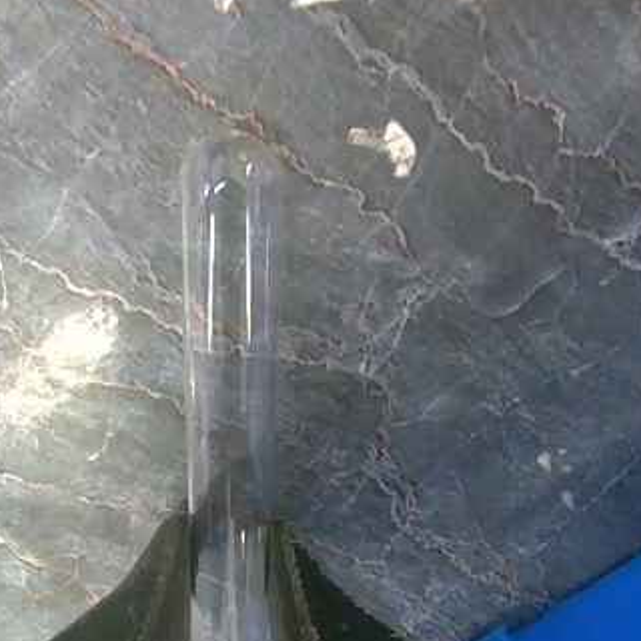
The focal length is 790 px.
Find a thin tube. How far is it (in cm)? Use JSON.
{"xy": [231, 175], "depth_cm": 11.8}
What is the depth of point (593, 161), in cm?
11.8
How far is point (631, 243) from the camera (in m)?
0.124
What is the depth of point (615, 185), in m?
0.119
